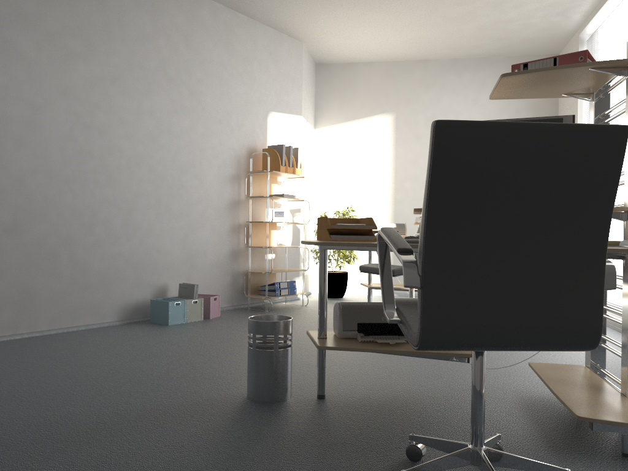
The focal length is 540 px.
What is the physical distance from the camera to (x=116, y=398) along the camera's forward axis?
8.13 ft

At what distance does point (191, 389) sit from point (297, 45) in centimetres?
467

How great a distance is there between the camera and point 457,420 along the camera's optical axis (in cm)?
225

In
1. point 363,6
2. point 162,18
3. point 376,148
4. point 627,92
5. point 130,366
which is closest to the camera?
point 627,92

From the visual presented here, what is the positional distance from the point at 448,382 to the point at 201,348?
1.62 metres

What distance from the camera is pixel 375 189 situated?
6978 mm

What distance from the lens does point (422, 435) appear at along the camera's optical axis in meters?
2.08

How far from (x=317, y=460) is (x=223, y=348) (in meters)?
1.87

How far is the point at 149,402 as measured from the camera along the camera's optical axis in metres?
2.43

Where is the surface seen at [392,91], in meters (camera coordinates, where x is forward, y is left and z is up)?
(6.94, -1.00, 1.84)

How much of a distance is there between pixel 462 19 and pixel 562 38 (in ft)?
4.37

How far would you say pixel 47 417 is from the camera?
7.23ft

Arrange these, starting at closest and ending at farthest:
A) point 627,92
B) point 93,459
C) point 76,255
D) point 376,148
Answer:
point 93,459 → point 627,92 → point 76,255 → point 376,148

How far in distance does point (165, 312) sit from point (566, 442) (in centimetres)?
325

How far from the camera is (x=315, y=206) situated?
280 inches

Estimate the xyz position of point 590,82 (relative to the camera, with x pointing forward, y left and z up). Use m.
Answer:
(2.42, -1.23, 0.68)

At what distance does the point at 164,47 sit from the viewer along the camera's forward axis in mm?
4785

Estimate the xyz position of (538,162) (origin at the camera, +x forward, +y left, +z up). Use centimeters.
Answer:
(134, -55, 18)

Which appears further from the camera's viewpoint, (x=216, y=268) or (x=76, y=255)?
(x=216, y=268)

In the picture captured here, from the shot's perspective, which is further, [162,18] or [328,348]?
[162,18]

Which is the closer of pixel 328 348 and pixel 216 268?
pixel 328 348

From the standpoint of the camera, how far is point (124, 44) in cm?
447

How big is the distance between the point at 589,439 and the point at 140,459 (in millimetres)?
1646
